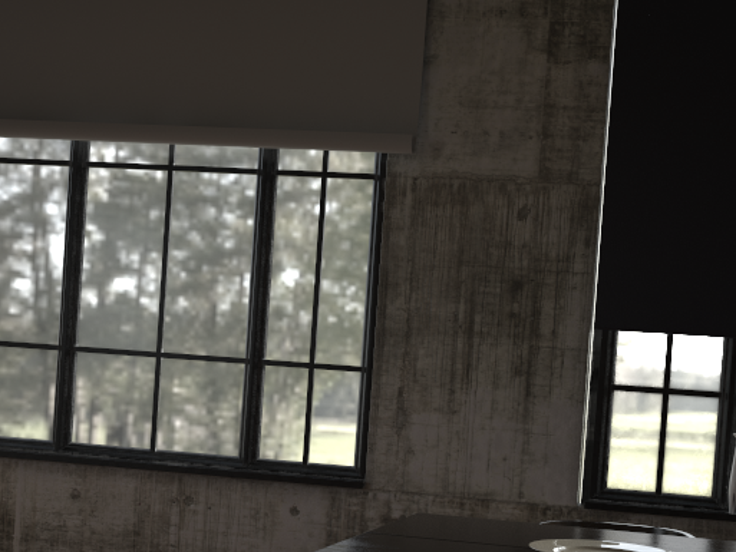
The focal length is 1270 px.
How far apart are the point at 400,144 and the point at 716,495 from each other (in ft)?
7.97

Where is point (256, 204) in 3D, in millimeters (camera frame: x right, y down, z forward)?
(-603, -384, 7132)

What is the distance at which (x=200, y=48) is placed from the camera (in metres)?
7.16

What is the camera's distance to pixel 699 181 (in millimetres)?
6399

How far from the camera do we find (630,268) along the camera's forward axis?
21.2 feet

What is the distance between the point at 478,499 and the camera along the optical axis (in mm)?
6549

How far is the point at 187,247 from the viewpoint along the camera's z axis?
23.7 feet

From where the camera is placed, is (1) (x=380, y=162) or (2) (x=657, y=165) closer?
(2) (x=657, y=165)

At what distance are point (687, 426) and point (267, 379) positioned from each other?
2.29m

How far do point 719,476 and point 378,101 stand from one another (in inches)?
104

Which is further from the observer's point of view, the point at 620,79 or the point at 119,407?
the point at 119,407

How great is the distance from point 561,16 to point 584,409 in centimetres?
203

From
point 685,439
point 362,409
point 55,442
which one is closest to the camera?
point 685,439

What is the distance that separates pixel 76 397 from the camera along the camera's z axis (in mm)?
7344

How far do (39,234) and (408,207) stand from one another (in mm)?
2176

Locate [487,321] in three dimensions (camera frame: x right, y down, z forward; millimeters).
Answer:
(619, 236, 6619)

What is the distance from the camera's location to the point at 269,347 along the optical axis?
278 inches

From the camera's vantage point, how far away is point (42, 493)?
7.24m

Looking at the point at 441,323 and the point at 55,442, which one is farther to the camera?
the point at 55,442

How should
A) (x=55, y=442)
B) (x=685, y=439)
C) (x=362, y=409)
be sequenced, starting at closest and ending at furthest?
(x=685, y=439) → (x=362, y=409) → (x=55, y=442)

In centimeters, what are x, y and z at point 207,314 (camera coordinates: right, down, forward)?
(-88, 22, 717)

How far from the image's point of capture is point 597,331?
21.5 feet

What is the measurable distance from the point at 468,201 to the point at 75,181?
89.1 inches
